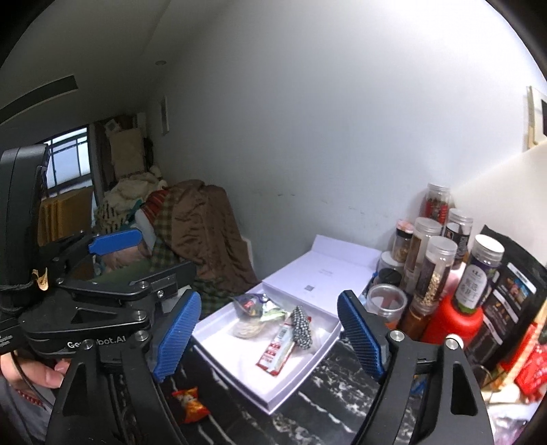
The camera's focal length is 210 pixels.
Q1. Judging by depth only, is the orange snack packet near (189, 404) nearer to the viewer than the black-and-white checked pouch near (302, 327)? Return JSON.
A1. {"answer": true}

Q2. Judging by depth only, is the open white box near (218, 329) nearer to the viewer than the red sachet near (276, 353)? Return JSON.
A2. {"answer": false}

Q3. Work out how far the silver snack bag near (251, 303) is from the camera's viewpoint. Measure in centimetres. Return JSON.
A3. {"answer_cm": 42.8}

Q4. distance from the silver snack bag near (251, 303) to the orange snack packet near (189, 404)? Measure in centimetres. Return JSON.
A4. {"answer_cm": 24.6}

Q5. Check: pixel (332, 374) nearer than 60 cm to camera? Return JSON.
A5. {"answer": true}

